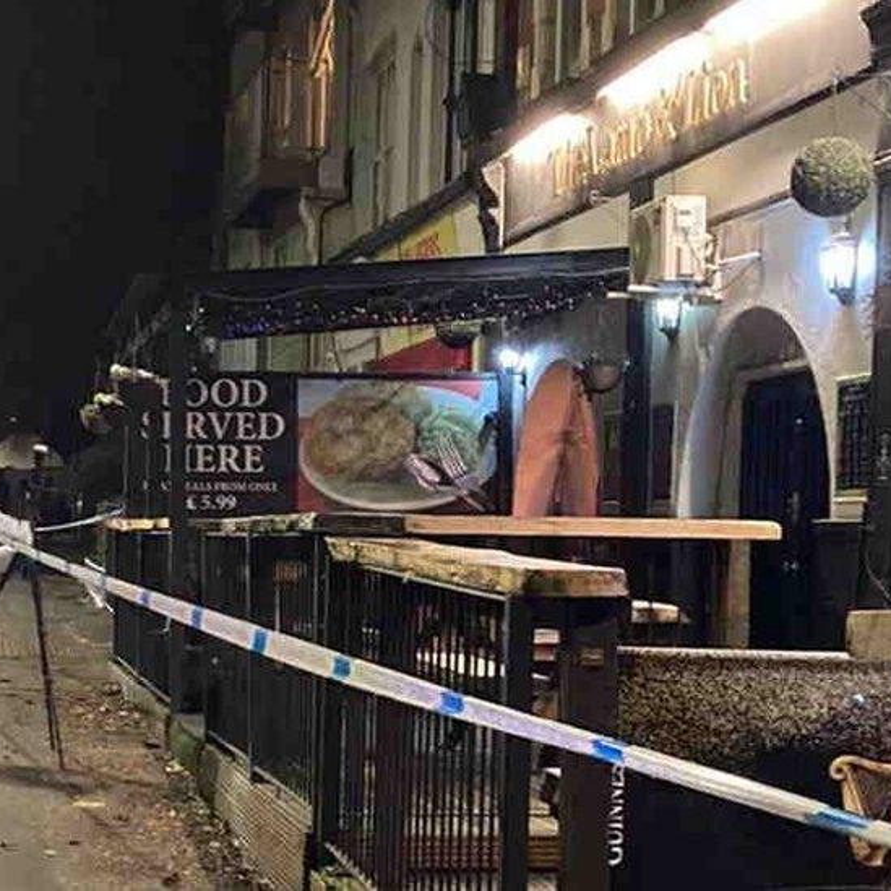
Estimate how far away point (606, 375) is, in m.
13.203
